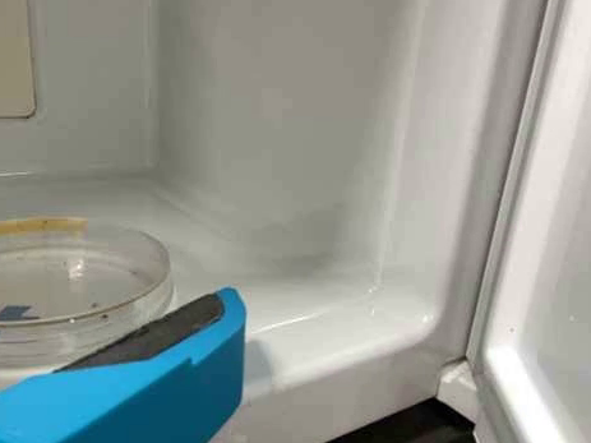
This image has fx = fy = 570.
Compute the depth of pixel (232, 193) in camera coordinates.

approx. 327 mm

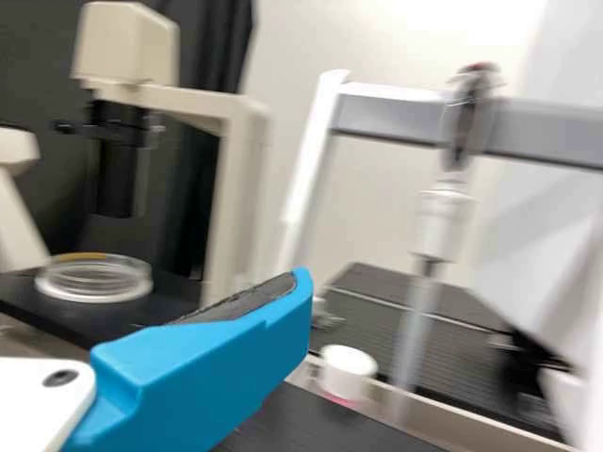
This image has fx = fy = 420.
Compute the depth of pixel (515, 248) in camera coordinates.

approx. 546 mm

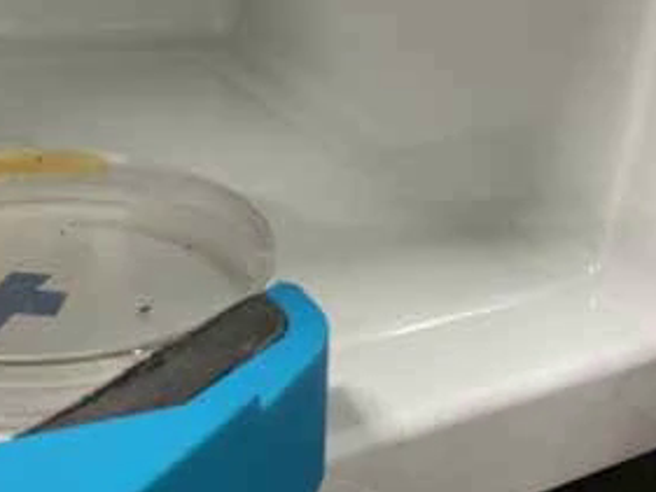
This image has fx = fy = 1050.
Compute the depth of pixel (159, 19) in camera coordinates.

approx. 425 mm

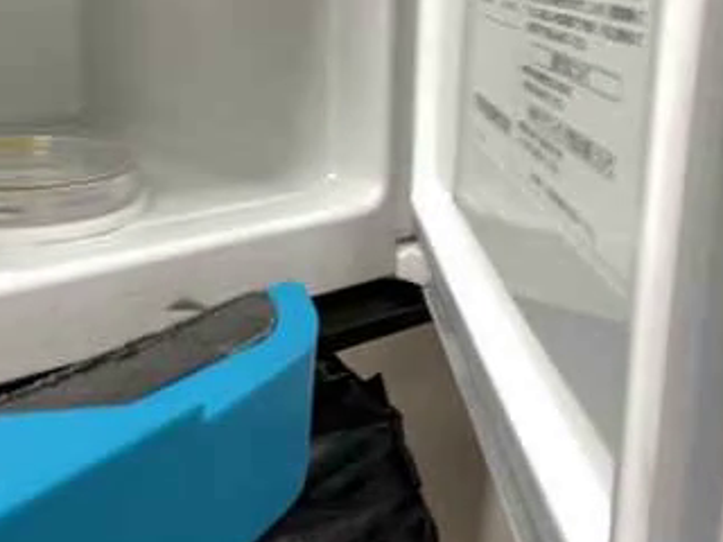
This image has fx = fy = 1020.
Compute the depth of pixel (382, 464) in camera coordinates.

approx. 382 mm

